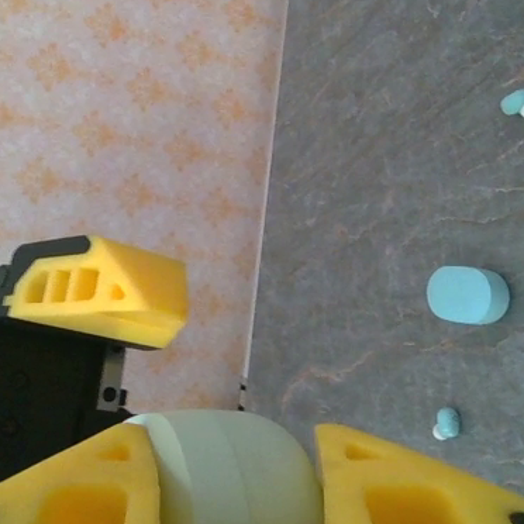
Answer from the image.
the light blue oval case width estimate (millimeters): 39
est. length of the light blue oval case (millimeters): 59
